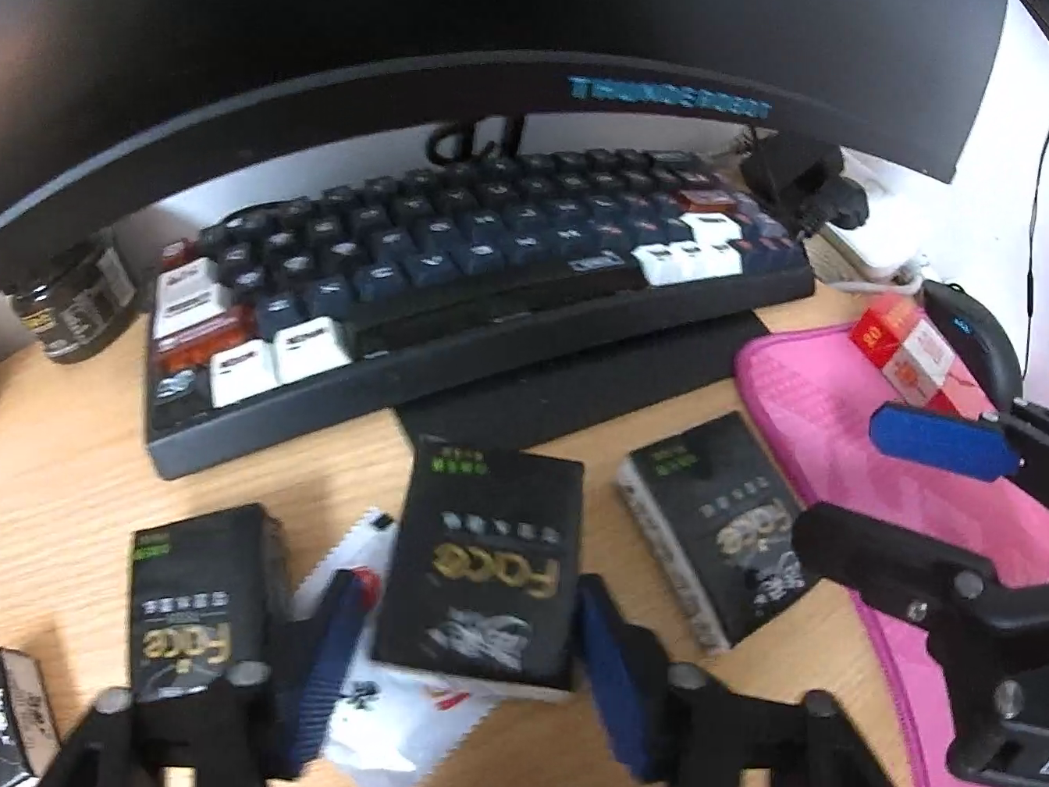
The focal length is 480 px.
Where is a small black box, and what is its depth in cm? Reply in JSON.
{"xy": [475, 610], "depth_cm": 10.5}
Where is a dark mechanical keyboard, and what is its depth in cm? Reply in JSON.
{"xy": [302, 314], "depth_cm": 15.0}
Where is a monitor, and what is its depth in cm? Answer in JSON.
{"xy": [275, 64], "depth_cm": 5.8}
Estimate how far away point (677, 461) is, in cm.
12.8
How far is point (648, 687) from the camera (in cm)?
7.6
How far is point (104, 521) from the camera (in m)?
0.139
